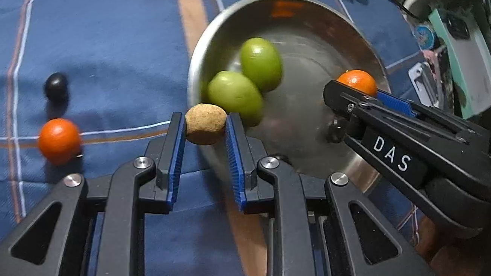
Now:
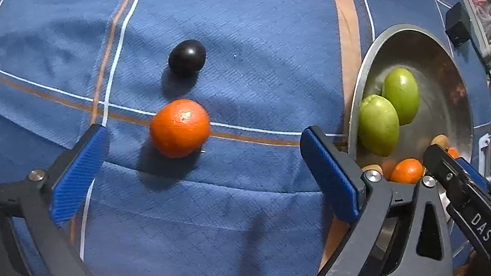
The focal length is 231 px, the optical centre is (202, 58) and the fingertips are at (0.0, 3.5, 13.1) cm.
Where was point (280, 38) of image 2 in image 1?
[128, 49]
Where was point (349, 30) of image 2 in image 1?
[195, 21]
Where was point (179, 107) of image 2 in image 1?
[50, 125]
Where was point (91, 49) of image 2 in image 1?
out of view
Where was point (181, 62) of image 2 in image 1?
[52, 92]
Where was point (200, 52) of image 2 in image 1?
[62, 80]
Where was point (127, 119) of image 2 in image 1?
[31, 146]
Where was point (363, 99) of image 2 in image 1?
[212, 79]
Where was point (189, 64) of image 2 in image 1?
[55, 92]
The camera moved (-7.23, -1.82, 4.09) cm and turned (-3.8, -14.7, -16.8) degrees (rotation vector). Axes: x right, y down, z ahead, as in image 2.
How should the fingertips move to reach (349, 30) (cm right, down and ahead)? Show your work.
Same point in image 1: (195, 21)
Lens distortion: too large to triangulate
Estimated depth ~ 18.3 cm
Right of the camera ~ 13.7 cm
Down from the camera ~ -2.6 cm
Offset = (right, down, depth) - fingertips = (13.7, -2.6, 18.3) - (0.0, 3.5, 13.1) = (13.7, -6.1, 5.2) cm
Would closing now pinch that exact spot? no
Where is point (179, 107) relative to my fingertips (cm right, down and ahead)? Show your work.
Same point in image 1: (50, 125)
Lens distortion: too large to triangulate
Estimated depth ~ 13.2 cm
Right of the camera = (x - centre x) * depth / focal length = (179 - 202) * 13.2 / 231 = -1.3 cm
Down from the camera = (y - centre y) * depth / focal length = (107 - 58) * 13.2 / 231 = 2.8 cm
Offset = (right, down, depth) - fingertips = (-1.3, 2.8, 13.2) - (0.0, 3.5, 13.1) = (-1.3, -0.7, 0.1) cm
Would closing now pinch that exact spot? yes
